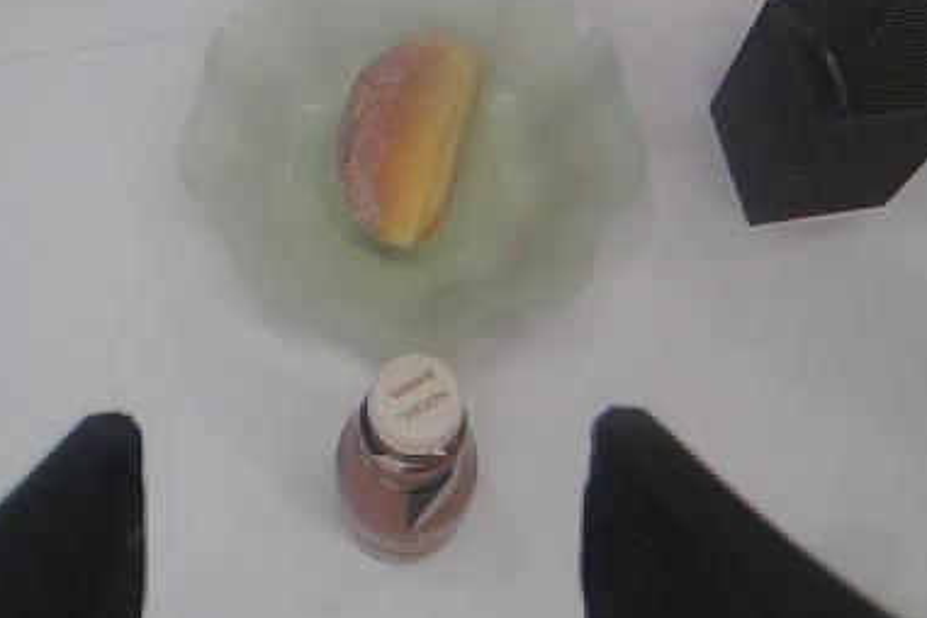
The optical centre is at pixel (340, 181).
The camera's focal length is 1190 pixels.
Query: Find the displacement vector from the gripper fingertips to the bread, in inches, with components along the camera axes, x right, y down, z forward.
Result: (1.1, -2.1, 17.2)
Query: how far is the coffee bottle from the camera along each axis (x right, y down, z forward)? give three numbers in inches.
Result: (0.9, 3.7, 15.9)
